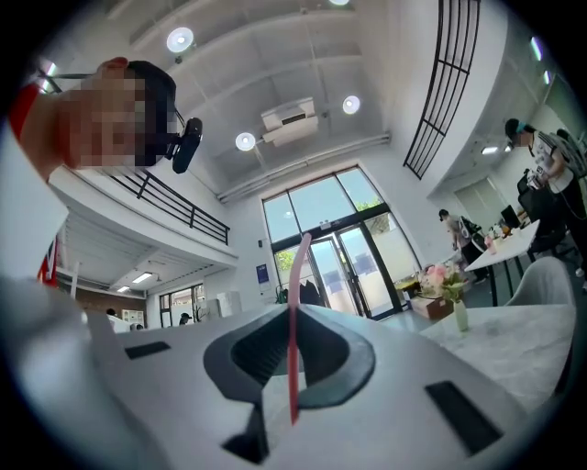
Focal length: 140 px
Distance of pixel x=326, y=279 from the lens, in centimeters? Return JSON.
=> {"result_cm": 318.1}
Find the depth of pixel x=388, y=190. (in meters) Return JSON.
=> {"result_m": 3.291}
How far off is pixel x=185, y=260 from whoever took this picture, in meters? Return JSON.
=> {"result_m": 2.994}
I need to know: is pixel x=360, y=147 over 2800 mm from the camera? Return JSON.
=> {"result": true}
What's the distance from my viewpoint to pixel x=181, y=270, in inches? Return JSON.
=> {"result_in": 133.9}
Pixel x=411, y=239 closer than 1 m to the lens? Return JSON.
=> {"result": false}
